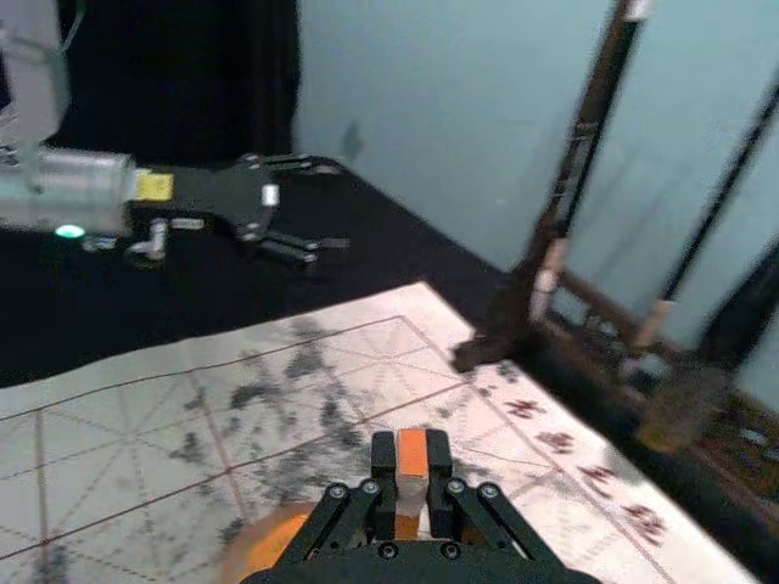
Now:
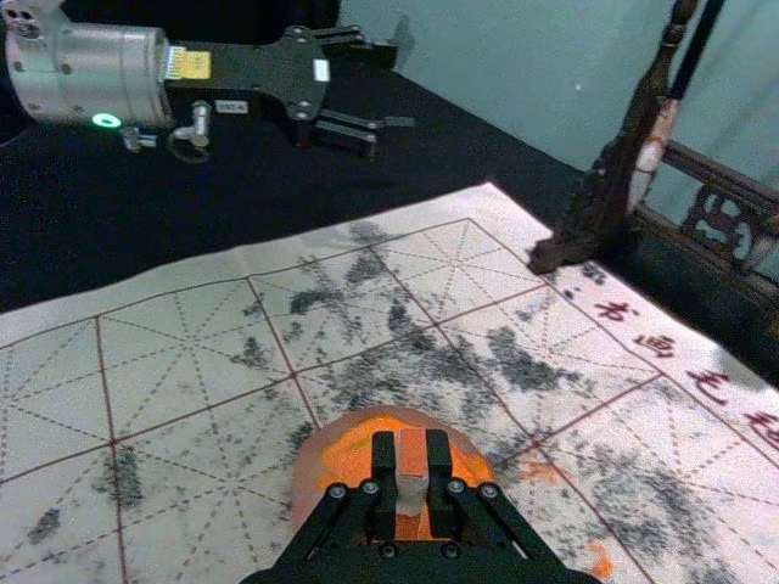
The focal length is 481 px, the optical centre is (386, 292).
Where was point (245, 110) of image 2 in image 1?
[199, 226]
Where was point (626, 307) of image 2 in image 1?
[532, 405]
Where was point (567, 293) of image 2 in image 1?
[483, 391]
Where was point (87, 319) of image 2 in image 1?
[28, 412]
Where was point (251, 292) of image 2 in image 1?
[193, 386]
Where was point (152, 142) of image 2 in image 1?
[110, 245]
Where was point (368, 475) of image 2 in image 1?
hidden
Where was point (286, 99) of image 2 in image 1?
[236, 221]
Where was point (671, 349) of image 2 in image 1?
[568, 446]
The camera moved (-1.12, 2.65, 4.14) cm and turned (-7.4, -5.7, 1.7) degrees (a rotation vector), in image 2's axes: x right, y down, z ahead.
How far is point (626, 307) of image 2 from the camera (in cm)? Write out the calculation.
In image 1: (532, 405)
Lens distortion: small
With the camera's turn undone = (532, 405) rotated by (7.4, 5.7, -1.7) degrees = (585, 339)
Parallax in x = 585 - 626 = -41 px
Pixels from centre = 585 - 386 = 199 px
Depth = (focal length · move right - pixels from centre · move ahead) / parallax = (481 · (-1.12) - 199 · 4.14) / (-41) = (-538.72 - 823.86) / (-41) = -1362.58 / (-41) = 33.2 cm
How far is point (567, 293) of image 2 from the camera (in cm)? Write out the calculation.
In image 1: (483, 391)
Lens distortion: small
With the camera's turn undone = (483, 391) rotated by (7.4, 5.7, -1.7) degrees = (534, 326)
Parallax in x = 534 - 567 = -33 px
Pixels from centre = 534 - 386 = 148 px
Depth = (focal length · move right - pixels from centre · move ahead) / parallax = (481 · (-1.12) - 148 · 4.14) / (-33) = (-538.72 - 612.72) / (-33) = -1151.44 / (-33) = 34.9 cm
